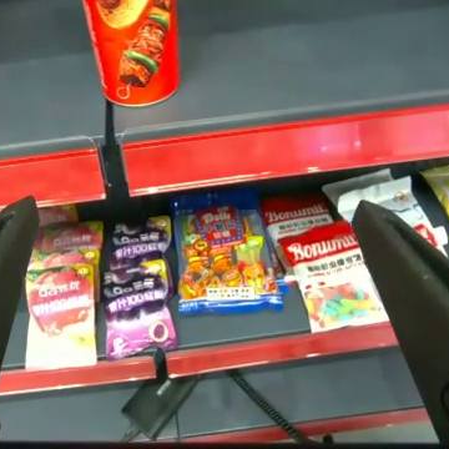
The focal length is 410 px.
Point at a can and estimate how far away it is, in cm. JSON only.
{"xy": [134, 31], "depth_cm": 28.3}
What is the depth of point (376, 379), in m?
0.968
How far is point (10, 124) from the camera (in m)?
0.325
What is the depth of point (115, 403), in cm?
94.3
